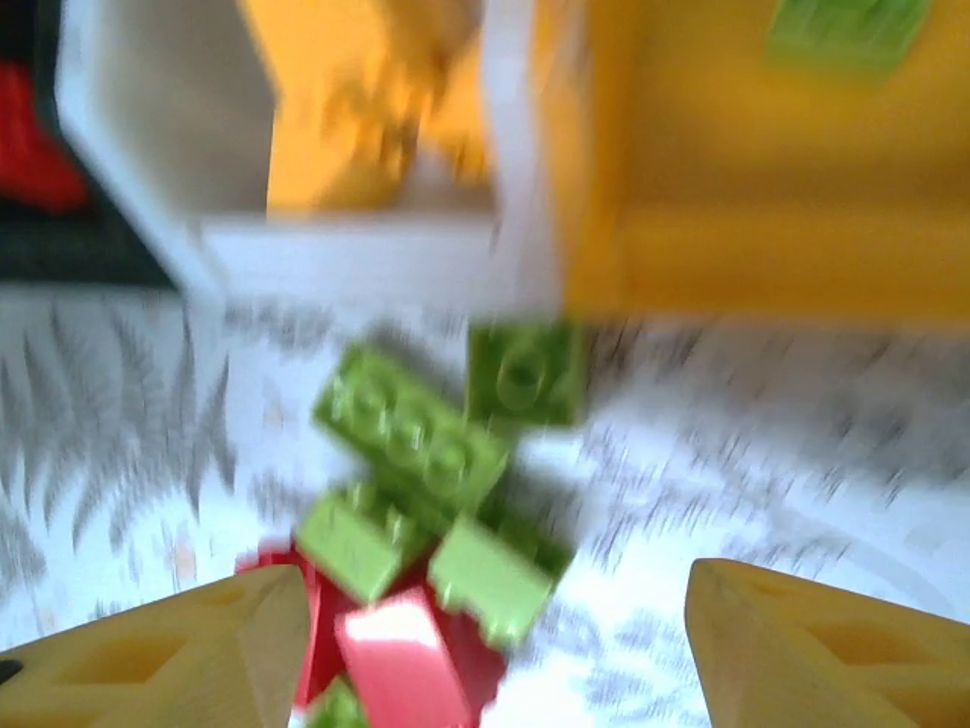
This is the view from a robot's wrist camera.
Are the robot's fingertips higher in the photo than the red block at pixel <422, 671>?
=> Yes.
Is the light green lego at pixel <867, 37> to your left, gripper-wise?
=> No
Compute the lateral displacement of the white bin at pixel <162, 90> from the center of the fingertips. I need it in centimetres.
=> Just about 9.0 centimetres to the left.
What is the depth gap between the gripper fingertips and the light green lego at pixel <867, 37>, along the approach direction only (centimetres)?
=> The light green lego at pixel <867, 37> is 8.9 centimetres ahead.
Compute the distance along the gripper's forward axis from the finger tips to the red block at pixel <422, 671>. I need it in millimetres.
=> 42 millimetres or so.
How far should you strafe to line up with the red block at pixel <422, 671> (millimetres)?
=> Something like 19 millimetres to the left.
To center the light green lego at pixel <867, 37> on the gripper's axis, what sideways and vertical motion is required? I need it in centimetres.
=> The in-plane displacement from the gripper axis to the light green lego at pixel <867, 37> amounts to 9.0 centimetres to the right and 8.3 centimetres up.
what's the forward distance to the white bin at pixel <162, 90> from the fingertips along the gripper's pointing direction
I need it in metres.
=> Around 0.109 metres forward.
